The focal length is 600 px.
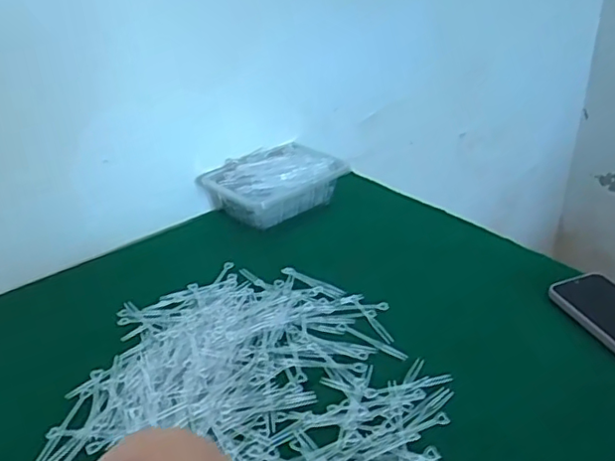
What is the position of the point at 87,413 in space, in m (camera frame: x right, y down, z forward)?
(-0.192, 0.161, 0.544)

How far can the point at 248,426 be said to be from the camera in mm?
515

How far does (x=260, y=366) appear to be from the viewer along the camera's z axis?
0.577 m

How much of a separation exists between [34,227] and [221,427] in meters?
0.442

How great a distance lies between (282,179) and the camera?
2.553 ft

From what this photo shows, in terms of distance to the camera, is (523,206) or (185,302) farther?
(523,206)

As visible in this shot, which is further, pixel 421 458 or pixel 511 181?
pixel 511 181

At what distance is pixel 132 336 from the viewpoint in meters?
0.627

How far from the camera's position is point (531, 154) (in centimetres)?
133.2

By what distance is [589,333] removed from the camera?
592mm

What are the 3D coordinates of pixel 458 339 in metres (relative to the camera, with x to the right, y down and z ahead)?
(0.176, 0.127, 0.694)

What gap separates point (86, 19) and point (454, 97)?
25.53 inches

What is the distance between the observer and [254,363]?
58.0 cm

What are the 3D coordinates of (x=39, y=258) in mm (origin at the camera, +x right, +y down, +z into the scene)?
(-345, 37, 804)

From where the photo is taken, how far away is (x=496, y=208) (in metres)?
1.379

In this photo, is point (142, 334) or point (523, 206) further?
point (523, 206)

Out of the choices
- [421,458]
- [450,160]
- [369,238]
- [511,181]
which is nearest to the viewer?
[421,458]

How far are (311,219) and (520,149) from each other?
659 millimetres

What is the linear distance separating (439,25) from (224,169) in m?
0.512

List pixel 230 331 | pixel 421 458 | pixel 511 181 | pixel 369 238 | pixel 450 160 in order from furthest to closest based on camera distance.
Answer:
pixel 511 181
pixel 450 160
pixel 369 238
pixel 230 331
pixel 421 458

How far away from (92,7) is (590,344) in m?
0.744

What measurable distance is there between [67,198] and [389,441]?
0.550 metres

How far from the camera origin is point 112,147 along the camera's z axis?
0.834 m
